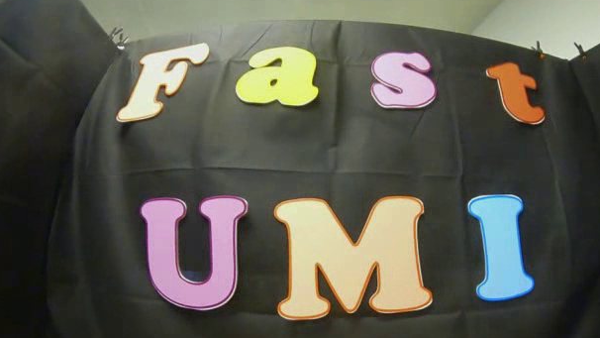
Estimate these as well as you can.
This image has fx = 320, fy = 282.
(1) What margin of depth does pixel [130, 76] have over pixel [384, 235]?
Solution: The gap is 269 mm.
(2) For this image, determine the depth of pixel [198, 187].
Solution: Depth: 777 mm.
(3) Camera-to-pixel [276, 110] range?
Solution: Estimated at 845 mm.
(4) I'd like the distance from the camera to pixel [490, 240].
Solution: 644 mm, roughly.
